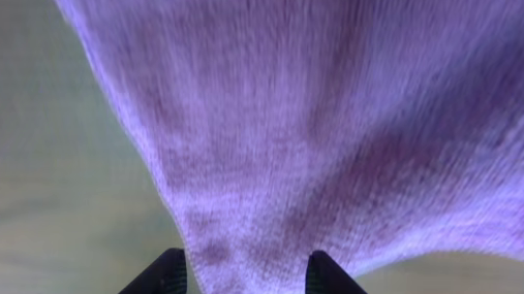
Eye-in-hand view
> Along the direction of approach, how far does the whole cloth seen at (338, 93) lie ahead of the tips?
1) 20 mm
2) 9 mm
1
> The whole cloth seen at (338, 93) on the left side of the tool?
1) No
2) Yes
1
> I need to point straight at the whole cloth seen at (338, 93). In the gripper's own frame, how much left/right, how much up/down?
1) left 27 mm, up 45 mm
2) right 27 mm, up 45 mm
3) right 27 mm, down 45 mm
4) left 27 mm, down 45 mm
2
